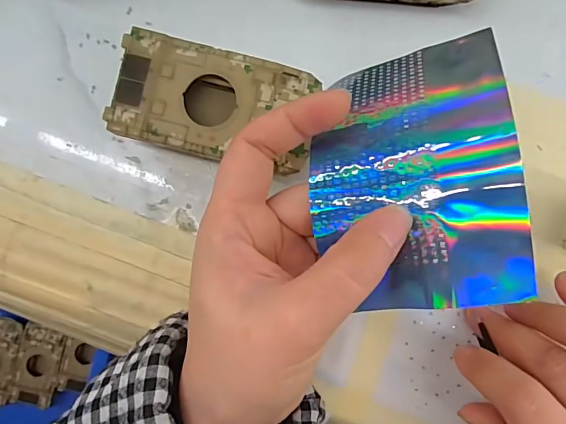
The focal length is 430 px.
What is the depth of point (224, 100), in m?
0.201
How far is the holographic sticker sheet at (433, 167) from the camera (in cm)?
16.7
